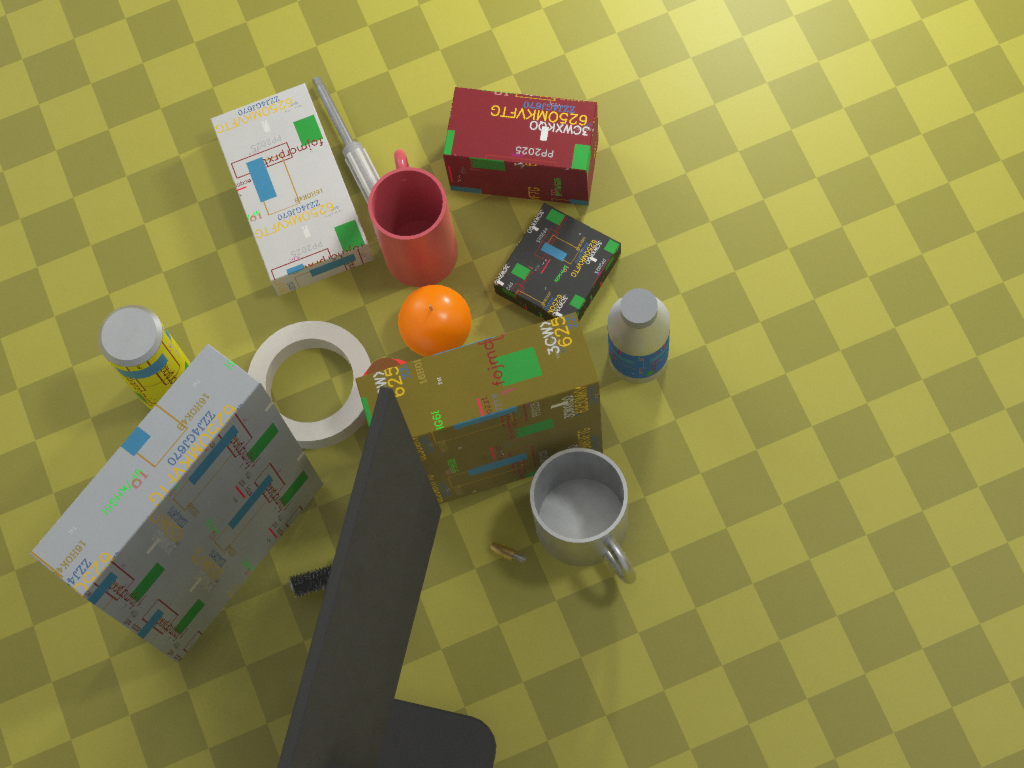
- I'd like the distance from the camera to the screwdriver at column 351, row 148. (in metres) Answer in JSON.
- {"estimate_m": 1.62}
- the depth at point column 499, row 637? (in metres) Answer in JSON.
- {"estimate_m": 1.49}
- How far from the camera would you say the box at column 496, row 405 is? (in metres) Answer in JSON.
- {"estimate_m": 1.35}
- Which one's nearer, point column 102, row 496 or point column 331, row 159? Answer in JSON.
- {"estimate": "point column 102, row 496"}
- Estimate the distance between the camera and point column 134, row 323. (in metres) Answer in JSON.
- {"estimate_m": 1.46}
